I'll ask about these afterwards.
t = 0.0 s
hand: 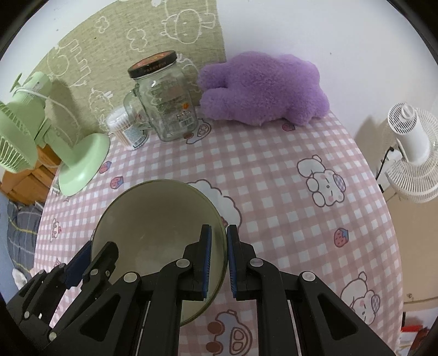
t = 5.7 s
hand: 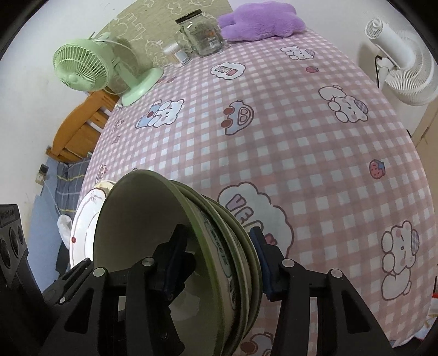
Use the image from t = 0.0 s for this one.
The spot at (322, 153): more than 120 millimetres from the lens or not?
yes
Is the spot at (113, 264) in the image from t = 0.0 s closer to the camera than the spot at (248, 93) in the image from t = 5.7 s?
yes
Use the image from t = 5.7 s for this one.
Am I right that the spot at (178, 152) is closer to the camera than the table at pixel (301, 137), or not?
no
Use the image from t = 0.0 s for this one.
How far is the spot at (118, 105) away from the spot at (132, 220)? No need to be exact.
289 millimetres
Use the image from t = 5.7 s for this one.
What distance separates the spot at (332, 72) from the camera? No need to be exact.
182 millimetres
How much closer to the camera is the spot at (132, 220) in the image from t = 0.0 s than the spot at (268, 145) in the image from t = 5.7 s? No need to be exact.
32 millimetres
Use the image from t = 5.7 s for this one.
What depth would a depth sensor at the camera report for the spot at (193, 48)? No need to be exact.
333 millimetres
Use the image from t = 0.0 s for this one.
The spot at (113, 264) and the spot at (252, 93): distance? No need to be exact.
264 millimetres
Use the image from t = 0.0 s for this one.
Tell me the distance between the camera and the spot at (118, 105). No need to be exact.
293 millimetres
